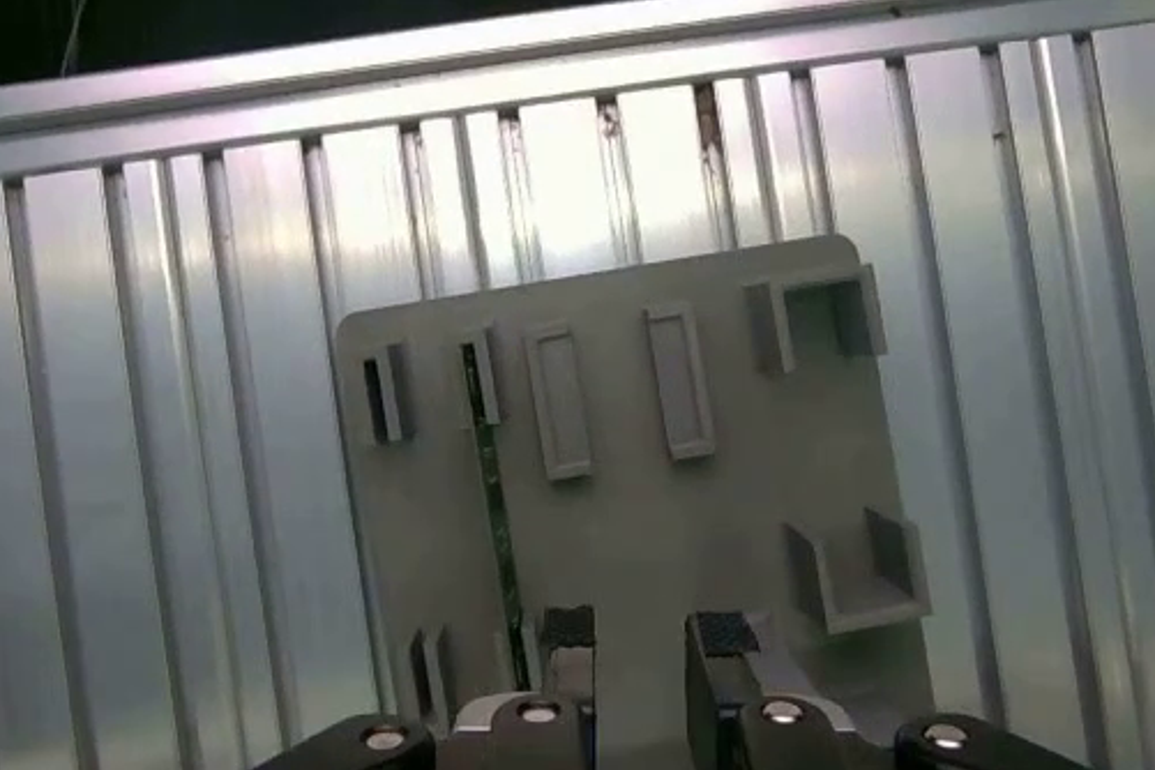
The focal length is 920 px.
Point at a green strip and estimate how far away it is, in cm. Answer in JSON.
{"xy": [485, 448], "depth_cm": 34.8}
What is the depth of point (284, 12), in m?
1.155
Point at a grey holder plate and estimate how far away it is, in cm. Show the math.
Location: (695, 455)
Opposite edges: (372, 592), (897, 505)
Apparent span = sqrt((897 - 372)^2 + (592 - 505)^2) = 532 px
Actual span ≈ 20.6 cm
Distance from the camera = focal length * actual span / apparent span = 920 * 20.6 / 532 = 35.6 cm
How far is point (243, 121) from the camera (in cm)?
36.3
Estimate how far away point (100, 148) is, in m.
0.361
